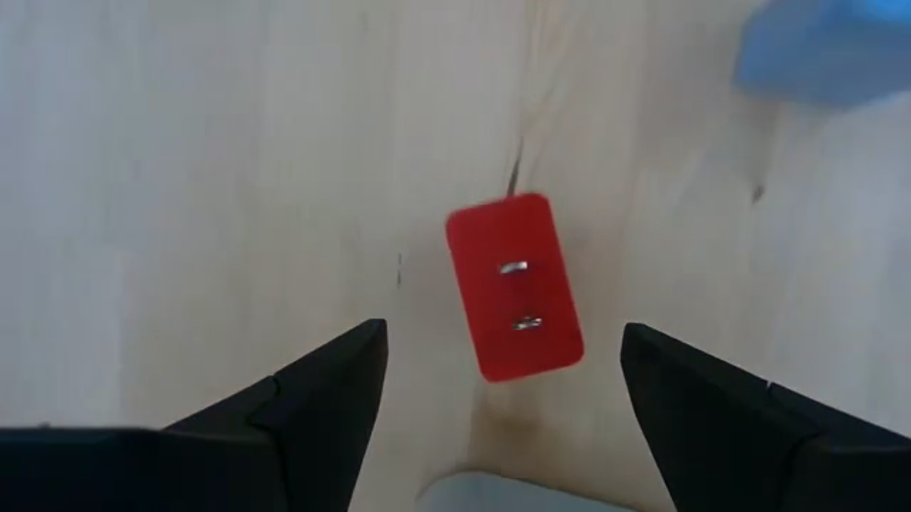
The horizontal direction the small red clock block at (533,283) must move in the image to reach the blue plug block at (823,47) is right.
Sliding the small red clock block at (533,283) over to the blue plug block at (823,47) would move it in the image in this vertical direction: up.
